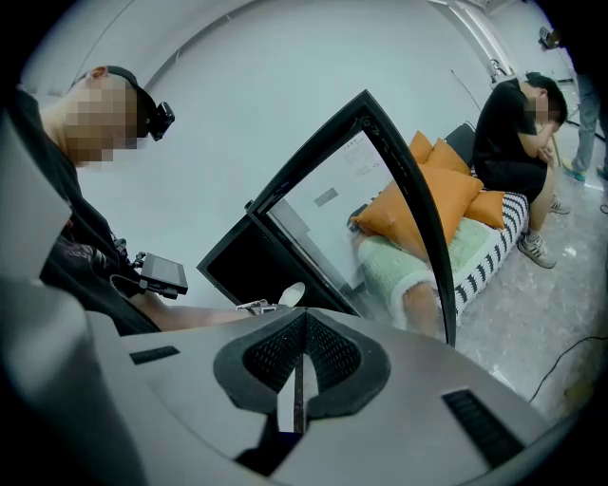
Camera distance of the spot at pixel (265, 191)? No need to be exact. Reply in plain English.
The picture puts the spot at pixel (265, 191) at a depth of 32 centimeters.
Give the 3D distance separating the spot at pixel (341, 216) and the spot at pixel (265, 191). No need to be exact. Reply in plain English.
Taking depth into account, the spot at pixel (341, 216) and the spot at pixel (265, 191) are 19 centimeters apart.
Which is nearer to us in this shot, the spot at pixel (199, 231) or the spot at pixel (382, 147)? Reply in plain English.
Comparing the spot at pixel (199, 231) and the spot at pixel (382, 147), the smaller distance from the camera belongs to the spot at pixel (382, 147).
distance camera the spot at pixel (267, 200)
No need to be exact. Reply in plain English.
Measured from the camera, the spot at pixel (267, 200) is 34 centimeters away.
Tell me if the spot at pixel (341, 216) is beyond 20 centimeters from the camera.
Yep
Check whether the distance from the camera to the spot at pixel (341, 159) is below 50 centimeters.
Yep
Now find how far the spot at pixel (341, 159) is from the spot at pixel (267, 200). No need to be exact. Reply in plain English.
distance from the spot at pixel (267, 200) to the spot at pixel (341, 159) is roughly 20 centimeters
